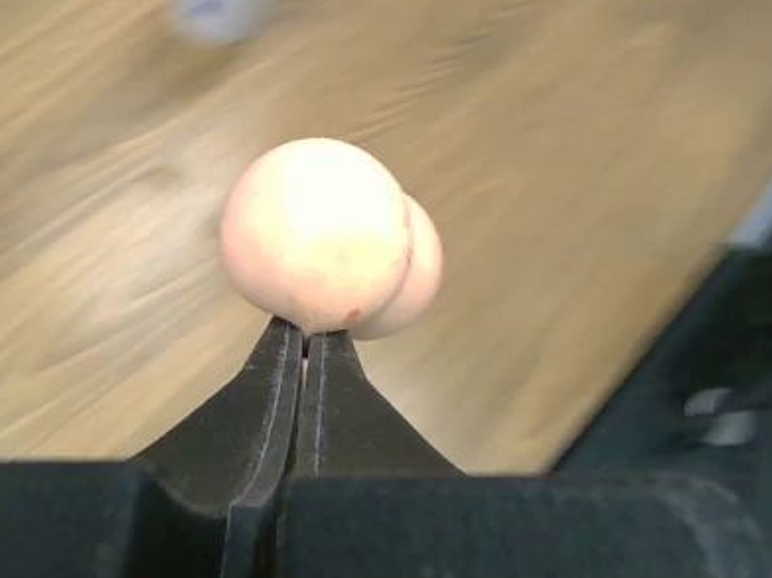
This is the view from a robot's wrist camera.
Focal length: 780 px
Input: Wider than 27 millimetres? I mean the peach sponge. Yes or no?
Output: yes
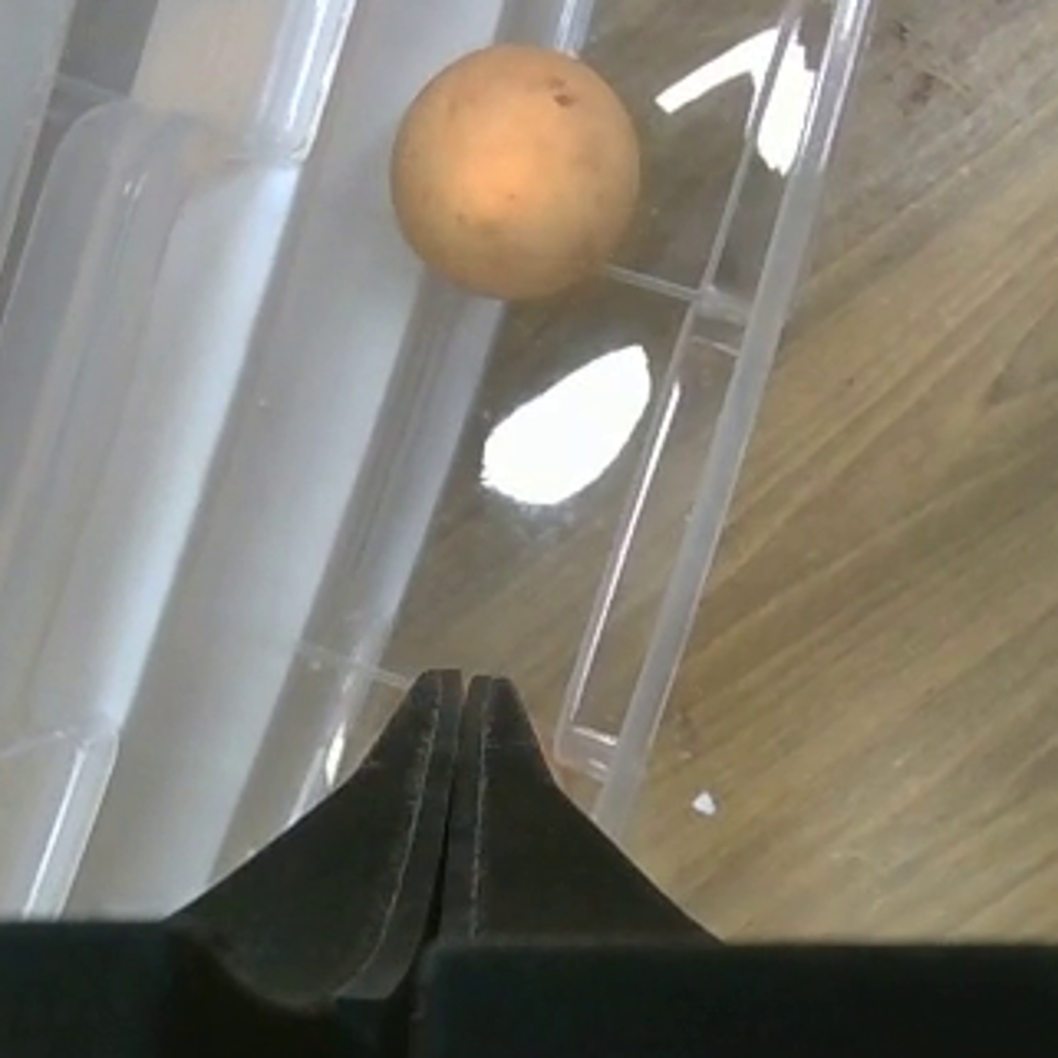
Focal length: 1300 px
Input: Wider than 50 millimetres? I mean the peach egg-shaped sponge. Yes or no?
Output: no
